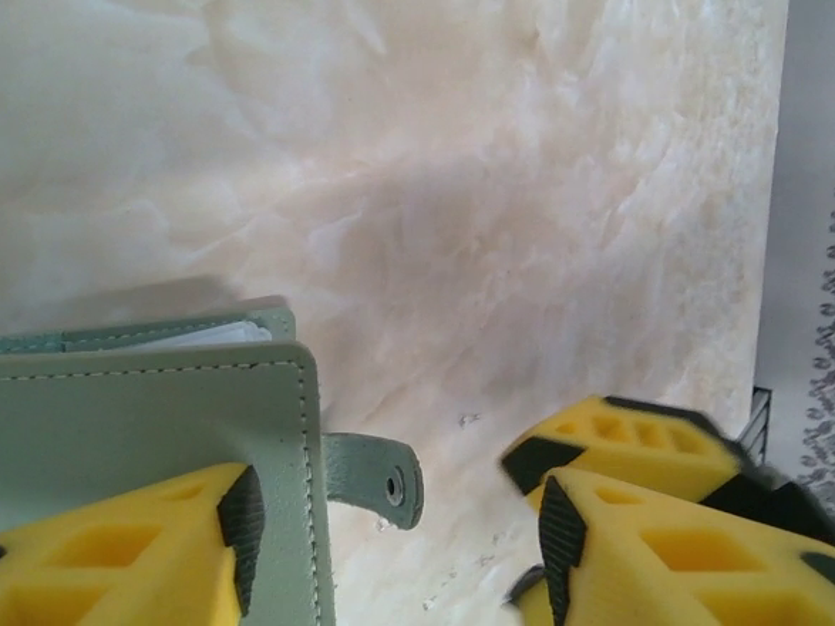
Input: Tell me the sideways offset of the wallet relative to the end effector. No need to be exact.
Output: Should be 6 centimetres left.
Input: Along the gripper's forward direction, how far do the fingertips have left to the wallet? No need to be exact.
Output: 1 centimetre ahead.
